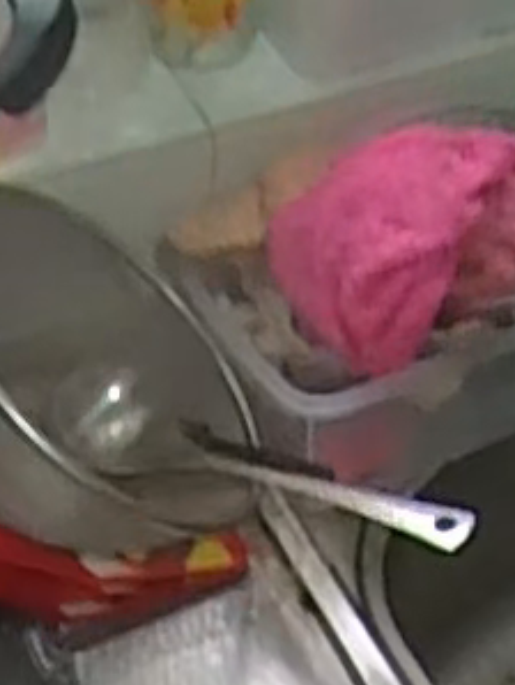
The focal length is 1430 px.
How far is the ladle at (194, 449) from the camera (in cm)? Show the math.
Opposite edges: (57, 388), (456, 552)
Physical size ≈ 18.6 cm
Size in the image = sqrt((456 - 57)^2 + (552 - 388)^2) = 431 px
Depth = focal length * physical size / size in the image = 1430 * 18.6 / 431 = 61.7 cm
